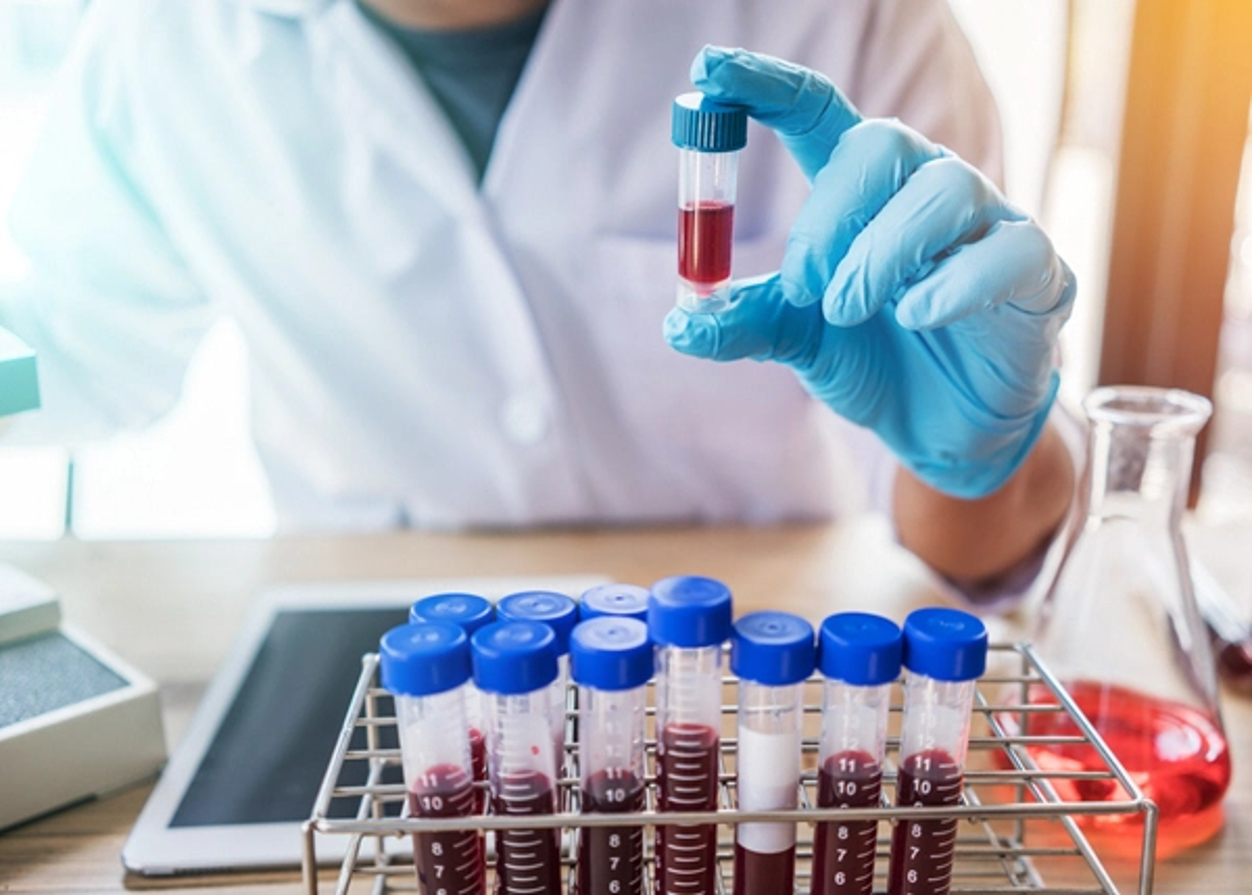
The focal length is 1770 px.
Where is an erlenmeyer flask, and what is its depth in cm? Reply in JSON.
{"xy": [1138, 624], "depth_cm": 54.7}
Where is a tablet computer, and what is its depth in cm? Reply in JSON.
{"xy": [280, 727], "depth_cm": 57.7}
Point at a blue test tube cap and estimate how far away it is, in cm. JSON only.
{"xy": [424, 658], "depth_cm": 42.4}
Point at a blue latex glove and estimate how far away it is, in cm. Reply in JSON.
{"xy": [896, 286], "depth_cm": 47.6}
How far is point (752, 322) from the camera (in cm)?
51.3
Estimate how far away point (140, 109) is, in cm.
75.2
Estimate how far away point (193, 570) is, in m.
0.697
